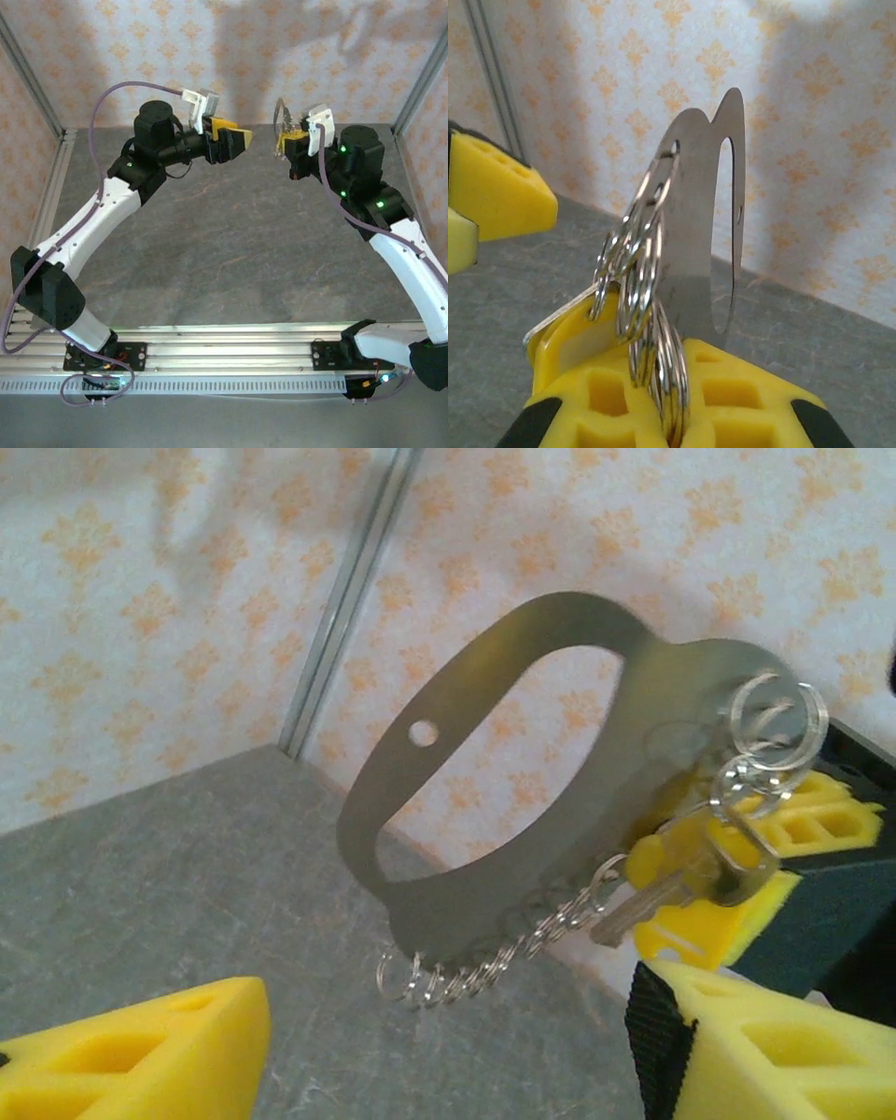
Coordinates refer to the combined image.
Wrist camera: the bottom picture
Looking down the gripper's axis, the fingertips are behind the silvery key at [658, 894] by 4.9 cm.
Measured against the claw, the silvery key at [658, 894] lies right.
